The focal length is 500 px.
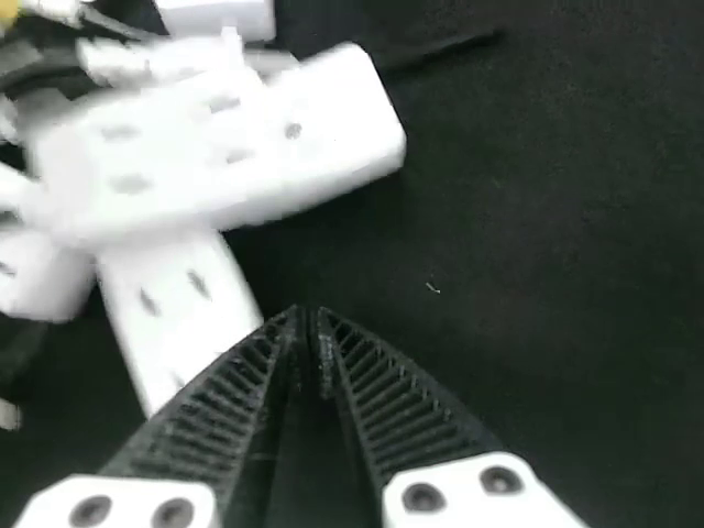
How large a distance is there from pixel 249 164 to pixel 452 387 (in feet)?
0.260

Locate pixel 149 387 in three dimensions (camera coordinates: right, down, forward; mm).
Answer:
(-45, 30, 114)

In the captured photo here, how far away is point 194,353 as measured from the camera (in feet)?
0.378

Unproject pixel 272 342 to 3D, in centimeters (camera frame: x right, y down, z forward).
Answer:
(-1.7, 1.9, 11.3)

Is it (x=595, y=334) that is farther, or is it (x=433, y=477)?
(x=595, y=334)

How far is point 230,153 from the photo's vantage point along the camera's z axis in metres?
0.118

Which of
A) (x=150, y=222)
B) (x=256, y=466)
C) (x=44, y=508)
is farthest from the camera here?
(x=150, y=222)

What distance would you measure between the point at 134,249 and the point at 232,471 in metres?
0.061

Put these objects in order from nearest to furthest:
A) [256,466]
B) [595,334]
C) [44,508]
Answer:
[44,508]
[256,466]
[595,334]

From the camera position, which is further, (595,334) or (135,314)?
(595,334)

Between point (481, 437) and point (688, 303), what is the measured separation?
3.61 inches

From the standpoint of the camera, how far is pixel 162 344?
4.53 inches

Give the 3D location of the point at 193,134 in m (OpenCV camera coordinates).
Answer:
(-0.036, -0.028, 0.117)

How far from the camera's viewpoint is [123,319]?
0.116 meters

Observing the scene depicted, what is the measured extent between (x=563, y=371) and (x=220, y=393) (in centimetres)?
9.3

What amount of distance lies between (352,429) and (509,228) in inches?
3.09

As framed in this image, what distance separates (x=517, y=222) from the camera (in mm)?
143

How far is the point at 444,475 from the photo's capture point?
7.6cm

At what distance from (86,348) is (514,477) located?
112mm

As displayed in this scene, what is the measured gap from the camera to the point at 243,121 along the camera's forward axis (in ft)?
0.395

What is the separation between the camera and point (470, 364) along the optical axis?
0.136 metres

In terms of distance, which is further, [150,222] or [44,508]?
[150,222]

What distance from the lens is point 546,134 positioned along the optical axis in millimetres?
148
